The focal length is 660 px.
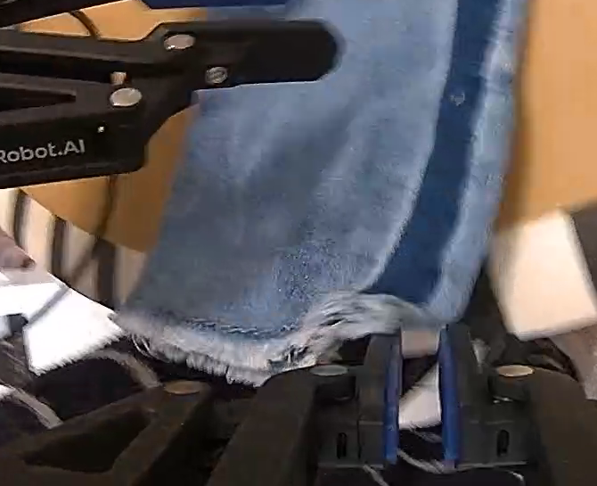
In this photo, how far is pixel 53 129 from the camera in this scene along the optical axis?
0.153 m

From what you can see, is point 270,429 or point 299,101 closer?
point 270,429

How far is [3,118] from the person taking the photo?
147 mm

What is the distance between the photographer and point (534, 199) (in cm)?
21.2

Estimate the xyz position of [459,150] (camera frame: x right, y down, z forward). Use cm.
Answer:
(4.9, -2.8, 19.6)

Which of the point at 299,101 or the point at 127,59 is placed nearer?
the point at 127,59

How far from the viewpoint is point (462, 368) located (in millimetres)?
108

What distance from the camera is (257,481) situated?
70mm

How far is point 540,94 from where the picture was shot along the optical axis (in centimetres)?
20.8

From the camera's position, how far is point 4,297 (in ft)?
5.408

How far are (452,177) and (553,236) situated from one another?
0.045 m

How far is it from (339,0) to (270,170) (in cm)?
6.7

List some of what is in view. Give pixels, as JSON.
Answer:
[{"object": "frayed hem", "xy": [265, 331]}]

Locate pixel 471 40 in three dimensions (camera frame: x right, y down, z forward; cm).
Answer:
(5.5, -6.5, 19.8)

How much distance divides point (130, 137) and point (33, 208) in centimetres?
24.0

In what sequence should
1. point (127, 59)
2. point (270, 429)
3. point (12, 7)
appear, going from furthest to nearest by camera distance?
point (12, 7)
point (127, 59)
point (270, 429)

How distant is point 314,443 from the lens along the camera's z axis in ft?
0.290

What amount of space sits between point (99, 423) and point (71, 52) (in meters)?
0.113
